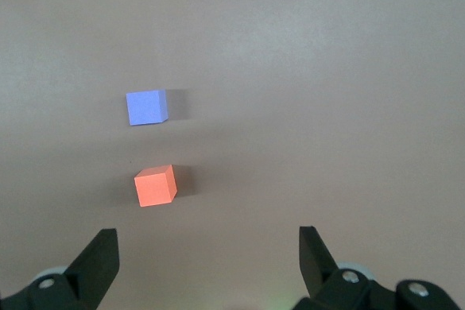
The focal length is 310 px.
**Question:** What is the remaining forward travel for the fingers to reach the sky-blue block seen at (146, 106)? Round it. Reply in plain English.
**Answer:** In the gripper's forward direction, the gap from the tips to the sky-blue block seen at (146, 106) measures 42 cm.

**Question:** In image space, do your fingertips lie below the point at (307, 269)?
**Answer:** No.

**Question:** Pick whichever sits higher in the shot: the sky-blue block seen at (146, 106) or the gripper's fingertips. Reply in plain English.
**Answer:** The sky-blue block seen at (146, 106) is higher in the shot.

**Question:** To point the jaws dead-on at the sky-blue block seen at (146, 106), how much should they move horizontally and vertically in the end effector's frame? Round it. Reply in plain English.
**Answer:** In the gripper's frame, pointing the fingers straight at the sky-blue block seen at (146, 106) calls for a shift of 14 cm to the left and 4 cm up.

